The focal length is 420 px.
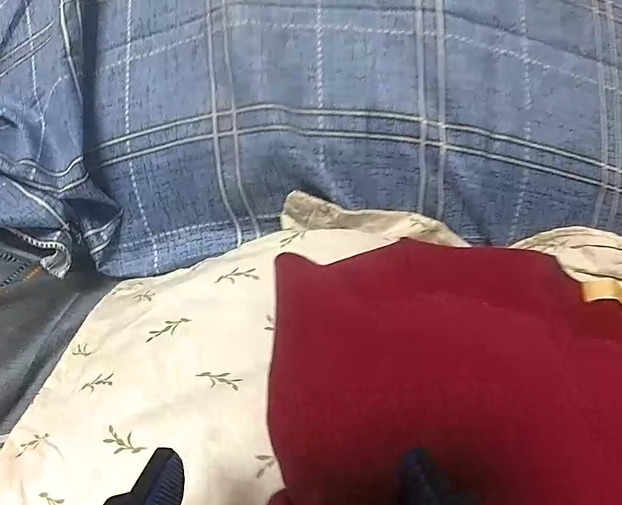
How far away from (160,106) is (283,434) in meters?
0.331

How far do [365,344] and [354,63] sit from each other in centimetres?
27.0

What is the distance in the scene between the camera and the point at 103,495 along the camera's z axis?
176 mm

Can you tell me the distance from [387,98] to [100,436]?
0.353m

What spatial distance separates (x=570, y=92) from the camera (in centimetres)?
35.2

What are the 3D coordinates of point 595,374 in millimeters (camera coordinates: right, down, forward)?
(176, 64, 209)

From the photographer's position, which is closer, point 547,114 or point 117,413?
point 117,413

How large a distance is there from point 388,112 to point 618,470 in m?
0.329

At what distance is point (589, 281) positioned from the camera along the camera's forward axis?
0.339 meters

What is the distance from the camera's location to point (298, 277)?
270 millimetres

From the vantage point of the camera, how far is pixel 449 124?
1.214 feet

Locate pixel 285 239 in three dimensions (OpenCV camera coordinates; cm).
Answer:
(-2.1, -1.1, 35.8)

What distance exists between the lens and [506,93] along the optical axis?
36.0 centimetres

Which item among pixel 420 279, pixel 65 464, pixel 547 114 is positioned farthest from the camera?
pixel 547 114

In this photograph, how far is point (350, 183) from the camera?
15.30 inches

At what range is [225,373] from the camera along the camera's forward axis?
23.8 cm

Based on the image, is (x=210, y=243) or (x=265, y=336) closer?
(x=265, y=336)

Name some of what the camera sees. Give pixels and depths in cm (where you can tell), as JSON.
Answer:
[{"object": "red shirt", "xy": [523, 399]}, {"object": "blue plaid pillow", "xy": [354, 87], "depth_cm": 36.9}, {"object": "cream sheet", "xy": [164, 371], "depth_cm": 24.7}]
